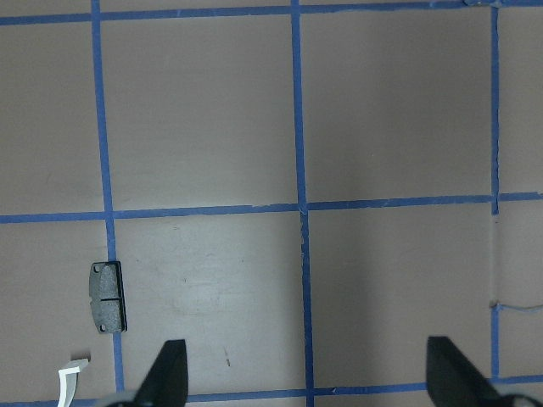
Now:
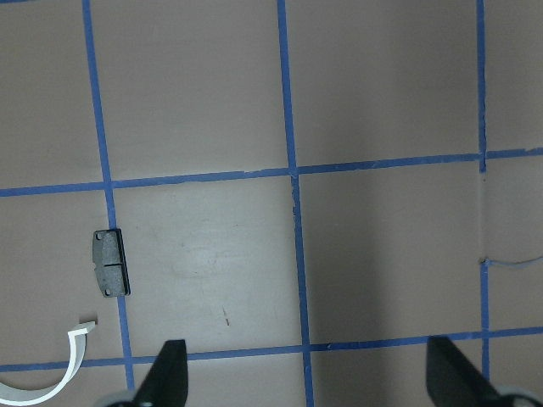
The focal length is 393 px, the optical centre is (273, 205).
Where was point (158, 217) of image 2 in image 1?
[160, 250]
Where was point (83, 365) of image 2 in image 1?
[73, 405]
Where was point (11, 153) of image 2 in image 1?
[8, 178]
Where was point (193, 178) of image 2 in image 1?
[198, 211]
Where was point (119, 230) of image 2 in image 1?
[118, 262]
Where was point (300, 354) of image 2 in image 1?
[304, 398]
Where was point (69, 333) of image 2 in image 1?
[60, 372]
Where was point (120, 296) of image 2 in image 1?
[116, 332]
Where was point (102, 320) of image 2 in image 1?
[95, 358]
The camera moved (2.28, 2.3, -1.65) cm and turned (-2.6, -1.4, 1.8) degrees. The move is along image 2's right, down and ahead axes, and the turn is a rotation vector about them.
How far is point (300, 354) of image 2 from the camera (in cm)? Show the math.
Same point in image 1: (304, 398)
Lens distortion: small
With the camera's turn undone = (304, 398) rotated by (2.6, 1.4, -1.8) degrees = (319, 376)
Shift in y = 376 - 354 = 22 px
Pixels from centre = 376 - 205 = 171 px
Depth = (focal length * move down - pixels from centre * move ahead) / shift = (393 * 2.3 - 171 * (-1.65)) / 22 = (903.9 - (-282.15)) / 22 = 1186.05 / 22 = 53.9 cm
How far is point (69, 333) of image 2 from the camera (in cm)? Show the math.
Same point in image 1: (60, 372)
Lens distortion: small
With the camera's turn undone = (60, 372) rotated by (2.6, 1.4, -1.8) degrees = (81, 356)
Shift in y = 356 - 333 = 23 px
Pixels from centre = 356 - 205 = 151 px
Depth = (focal length * move down - pixels from centre * move ahead) / shift = (393 * 2.3 - 151 * (-1.65)) / 23 = (903.9 - (-249.15)) / 23 = 1153.05 / 23 = 50.1 cm
